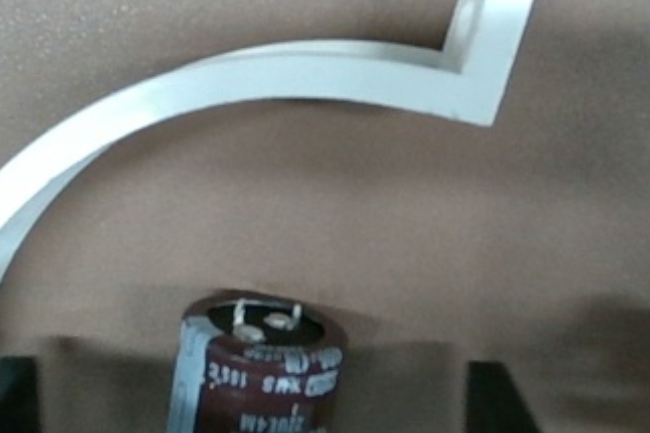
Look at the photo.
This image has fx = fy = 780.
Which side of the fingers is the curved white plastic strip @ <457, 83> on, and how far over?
I'd say 3.5 centimeters right.
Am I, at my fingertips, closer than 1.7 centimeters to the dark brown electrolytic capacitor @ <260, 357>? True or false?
False
